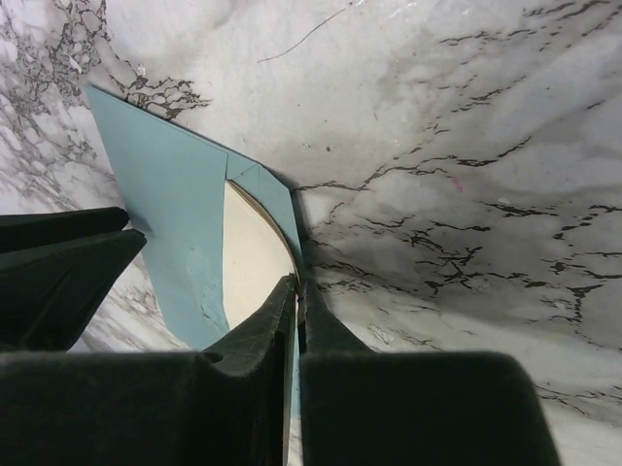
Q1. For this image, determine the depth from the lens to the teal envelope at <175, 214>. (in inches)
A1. 8.1

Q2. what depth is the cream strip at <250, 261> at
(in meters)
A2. 0.184

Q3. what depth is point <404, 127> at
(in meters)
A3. 0.103

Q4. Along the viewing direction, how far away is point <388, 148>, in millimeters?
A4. 110

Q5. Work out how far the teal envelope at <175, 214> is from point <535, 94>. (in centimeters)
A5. 17.7

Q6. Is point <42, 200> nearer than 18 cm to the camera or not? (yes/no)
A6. No.

